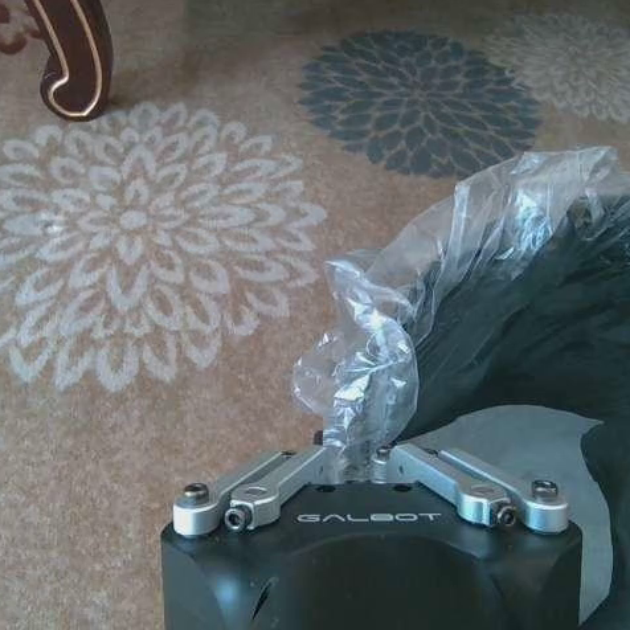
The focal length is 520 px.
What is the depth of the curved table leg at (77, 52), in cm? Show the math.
Actual size ≈ 7.5 cm
Edges: (49, 58), (110, 47)
Size in pixels = √((110 − 49)² + (58 − 47)²) = 62 px
Depth = focal length × actual size ÷ size in pixels = 520 × 7.5 ÷ 62 = 62.9 cm
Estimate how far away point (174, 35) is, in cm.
83.5
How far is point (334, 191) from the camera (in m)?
0.674
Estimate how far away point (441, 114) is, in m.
0.786
